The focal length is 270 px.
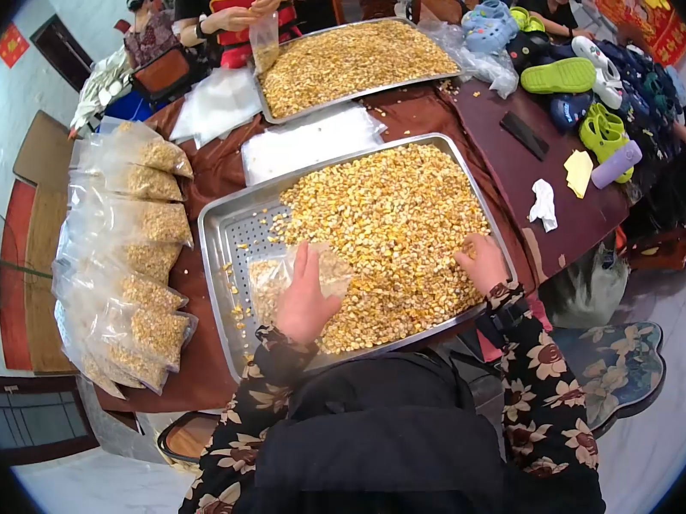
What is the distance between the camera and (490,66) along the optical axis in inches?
22.40

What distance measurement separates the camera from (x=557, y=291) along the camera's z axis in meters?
0.830

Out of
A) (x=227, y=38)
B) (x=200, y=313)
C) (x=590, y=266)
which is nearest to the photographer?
(x=200, y=313)

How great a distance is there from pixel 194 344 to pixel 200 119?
2.018 feet

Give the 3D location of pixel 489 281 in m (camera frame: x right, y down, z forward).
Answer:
(0.220, 0.039, 0.354)

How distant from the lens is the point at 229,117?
0.615 metres

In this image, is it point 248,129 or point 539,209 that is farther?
point 248,129

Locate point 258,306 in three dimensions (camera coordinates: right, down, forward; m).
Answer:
(-0.163, 0.096, 0.486)

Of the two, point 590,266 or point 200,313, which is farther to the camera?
point 590,266

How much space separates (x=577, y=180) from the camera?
52.5 cm

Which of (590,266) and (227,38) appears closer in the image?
(227,38)

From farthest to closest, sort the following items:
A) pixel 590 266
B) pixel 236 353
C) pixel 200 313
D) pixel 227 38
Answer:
pixel 590 266
pixel 227 38
pixel 200 313
pixel 236 353

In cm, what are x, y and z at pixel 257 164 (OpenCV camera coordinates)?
(-19.6, -20.9, 55.6)

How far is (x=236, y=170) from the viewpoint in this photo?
0.580 m

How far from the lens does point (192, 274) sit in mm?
555

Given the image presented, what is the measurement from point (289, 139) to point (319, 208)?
0.682 ft

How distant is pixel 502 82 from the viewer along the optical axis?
0.539m

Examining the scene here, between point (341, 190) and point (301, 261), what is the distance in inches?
8.00

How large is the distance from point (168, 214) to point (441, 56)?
86.6 centimetres

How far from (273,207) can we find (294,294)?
0.291m

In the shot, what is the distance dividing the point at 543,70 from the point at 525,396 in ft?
3.117

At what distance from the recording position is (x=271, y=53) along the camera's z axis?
1.797ft

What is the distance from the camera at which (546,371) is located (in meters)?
0.252
